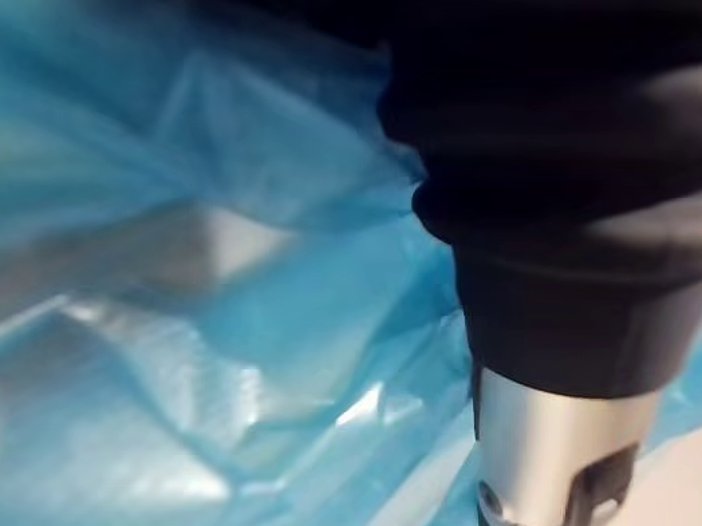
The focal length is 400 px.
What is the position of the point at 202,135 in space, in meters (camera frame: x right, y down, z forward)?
(-0.037, -0.032, 0.103)

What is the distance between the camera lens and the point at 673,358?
0.074 metres

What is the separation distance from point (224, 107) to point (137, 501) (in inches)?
4.25

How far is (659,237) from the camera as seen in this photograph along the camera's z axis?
61 millimetres

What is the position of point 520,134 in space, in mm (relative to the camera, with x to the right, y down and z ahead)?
(26, -19, 61)

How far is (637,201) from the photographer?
0.063m

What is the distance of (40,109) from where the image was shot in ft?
0.325

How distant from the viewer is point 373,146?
0.354ft

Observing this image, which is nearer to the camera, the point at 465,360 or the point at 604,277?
the point at 604,277

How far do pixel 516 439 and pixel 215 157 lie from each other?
9.8 cm

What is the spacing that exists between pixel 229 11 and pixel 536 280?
9.9 centimetres

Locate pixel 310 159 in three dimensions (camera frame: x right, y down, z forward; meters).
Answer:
(-0.010, -0.027, 0.106)

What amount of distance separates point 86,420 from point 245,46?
10.4cm

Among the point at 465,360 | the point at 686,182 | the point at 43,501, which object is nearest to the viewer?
the point at 686,182

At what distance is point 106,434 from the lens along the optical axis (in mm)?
108

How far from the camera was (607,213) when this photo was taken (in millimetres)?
62

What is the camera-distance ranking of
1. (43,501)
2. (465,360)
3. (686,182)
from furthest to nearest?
(465,360), (43,501), (686,182)

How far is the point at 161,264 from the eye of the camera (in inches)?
4.29

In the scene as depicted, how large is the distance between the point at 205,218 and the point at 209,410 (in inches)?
2.21

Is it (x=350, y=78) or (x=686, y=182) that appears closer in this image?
(x=686, y=182)

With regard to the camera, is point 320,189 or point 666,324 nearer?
point 666,324

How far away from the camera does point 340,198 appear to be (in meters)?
0.112

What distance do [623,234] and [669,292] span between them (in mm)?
15
